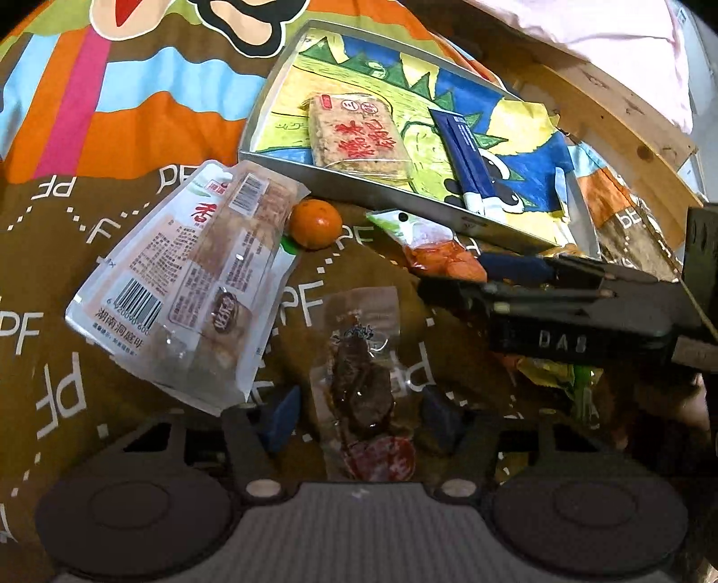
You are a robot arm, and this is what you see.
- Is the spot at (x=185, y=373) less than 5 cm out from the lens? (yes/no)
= No
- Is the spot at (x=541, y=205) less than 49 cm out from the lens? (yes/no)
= Yes
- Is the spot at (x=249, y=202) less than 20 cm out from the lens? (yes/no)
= Yes
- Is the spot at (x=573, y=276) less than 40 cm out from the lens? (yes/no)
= Yes
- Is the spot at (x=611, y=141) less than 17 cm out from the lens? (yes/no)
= No
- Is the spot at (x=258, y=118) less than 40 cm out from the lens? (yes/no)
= Yes
